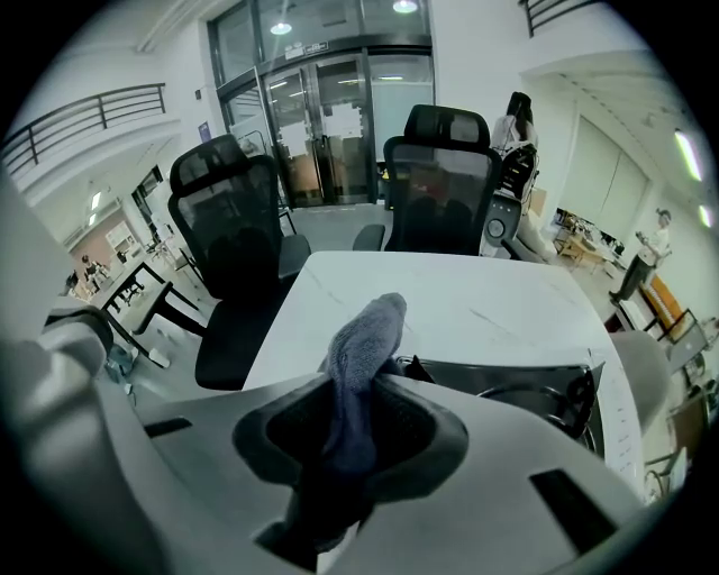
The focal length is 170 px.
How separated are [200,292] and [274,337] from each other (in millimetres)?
2121

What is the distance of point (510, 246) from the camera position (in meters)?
0.487

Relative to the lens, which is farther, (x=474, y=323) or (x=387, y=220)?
(x=387, y=220)

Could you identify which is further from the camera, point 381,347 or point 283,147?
point 283,147

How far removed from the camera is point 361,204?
2.805 meters

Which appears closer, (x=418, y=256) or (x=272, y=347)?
(x=272, y=347)

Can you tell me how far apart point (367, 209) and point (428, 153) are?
2.235m

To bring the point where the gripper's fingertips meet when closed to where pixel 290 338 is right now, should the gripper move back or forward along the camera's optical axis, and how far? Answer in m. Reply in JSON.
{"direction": "forward", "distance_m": 0.131}

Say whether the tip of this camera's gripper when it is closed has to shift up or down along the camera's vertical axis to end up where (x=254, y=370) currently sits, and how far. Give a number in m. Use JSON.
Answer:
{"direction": "down", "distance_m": 0.056}

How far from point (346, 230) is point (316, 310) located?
208.7 centimetres

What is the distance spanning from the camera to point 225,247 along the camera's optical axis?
623 mm

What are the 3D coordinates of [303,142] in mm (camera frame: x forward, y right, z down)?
(2155, -836, -2434)

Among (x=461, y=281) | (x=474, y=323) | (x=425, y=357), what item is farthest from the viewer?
(x=461, y=281)

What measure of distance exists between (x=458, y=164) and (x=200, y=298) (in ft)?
7.943

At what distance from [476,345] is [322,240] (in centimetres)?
207.8

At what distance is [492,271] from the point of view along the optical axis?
0.974 ft

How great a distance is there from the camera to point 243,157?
1.515 ft

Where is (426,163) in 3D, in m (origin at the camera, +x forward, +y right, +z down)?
(0.570, 0.292, -0.531)

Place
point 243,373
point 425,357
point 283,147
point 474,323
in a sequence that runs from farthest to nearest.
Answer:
point 283,147, point 243,373, point 474,323, point 425,357

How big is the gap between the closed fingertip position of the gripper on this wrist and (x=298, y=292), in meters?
0.227

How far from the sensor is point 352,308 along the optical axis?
27.0 cm

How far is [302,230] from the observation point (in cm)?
231.9

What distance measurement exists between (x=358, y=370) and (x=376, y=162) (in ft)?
9.930

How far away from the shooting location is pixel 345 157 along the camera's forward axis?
2.279m

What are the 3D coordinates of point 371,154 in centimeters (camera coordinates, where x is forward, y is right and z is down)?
(216.4, 24.0, -210.1)

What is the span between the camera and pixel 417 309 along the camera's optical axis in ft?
0.841

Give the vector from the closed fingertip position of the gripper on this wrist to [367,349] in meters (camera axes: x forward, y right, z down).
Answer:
(-0.010, 0.014, -0.019)
